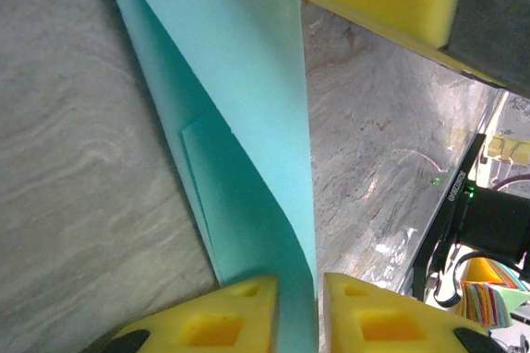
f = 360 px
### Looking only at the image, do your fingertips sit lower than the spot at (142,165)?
yes

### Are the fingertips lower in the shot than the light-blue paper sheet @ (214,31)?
yes

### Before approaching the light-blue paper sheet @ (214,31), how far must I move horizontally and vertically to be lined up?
0.6 inches left; 2.5 inches up

